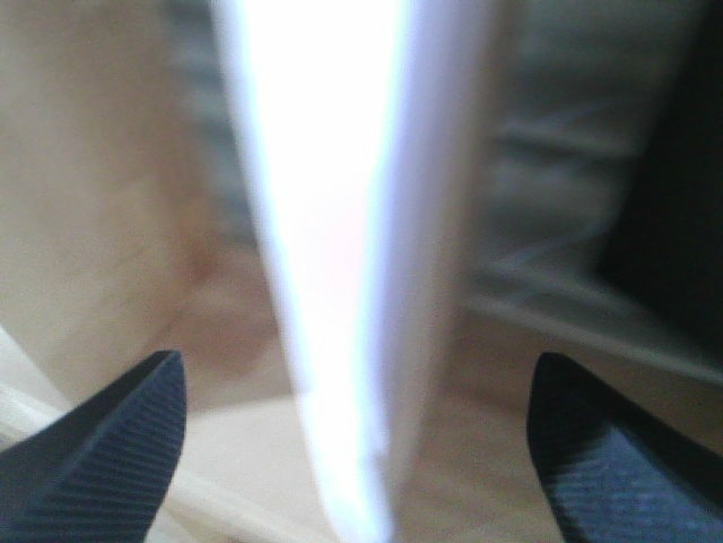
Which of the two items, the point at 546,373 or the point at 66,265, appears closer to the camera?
the point at 546,373

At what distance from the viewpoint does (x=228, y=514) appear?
52.2cm

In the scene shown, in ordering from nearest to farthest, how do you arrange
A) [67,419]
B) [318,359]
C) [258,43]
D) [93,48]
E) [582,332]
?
1. [67,419]
2. [258,43]
3. [318,359]
4. [93,48]
5. [582,332]

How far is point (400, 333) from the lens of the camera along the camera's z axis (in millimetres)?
223

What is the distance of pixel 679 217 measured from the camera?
459 mm

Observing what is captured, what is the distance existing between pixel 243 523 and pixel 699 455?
1.680 ft

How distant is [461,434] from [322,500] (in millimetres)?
148

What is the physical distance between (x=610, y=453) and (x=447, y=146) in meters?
0.128

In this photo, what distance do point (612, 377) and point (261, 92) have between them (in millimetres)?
580

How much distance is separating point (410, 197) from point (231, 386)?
0.510 meters

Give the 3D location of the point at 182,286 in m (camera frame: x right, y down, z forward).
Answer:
(-0.222, 0.043, 0.694)

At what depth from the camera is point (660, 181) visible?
0.456 m

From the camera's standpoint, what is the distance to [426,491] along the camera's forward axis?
0.522 meters

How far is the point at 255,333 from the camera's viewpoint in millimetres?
663

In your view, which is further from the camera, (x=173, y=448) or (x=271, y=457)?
(x=271, y=457)

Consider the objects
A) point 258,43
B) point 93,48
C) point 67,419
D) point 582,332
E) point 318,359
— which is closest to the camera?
point 67,419

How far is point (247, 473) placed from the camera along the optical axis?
1.796 ft

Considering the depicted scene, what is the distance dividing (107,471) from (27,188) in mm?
442

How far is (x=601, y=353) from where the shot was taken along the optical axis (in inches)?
24.52

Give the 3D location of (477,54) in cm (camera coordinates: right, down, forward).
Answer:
(4.0, -6.8, 19.5)

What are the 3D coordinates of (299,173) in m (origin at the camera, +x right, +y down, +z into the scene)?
(-0.015, -0.020, 0.139)

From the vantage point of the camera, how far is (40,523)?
67 mm

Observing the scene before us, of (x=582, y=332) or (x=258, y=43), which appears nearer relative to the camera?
(x=258, y=43)
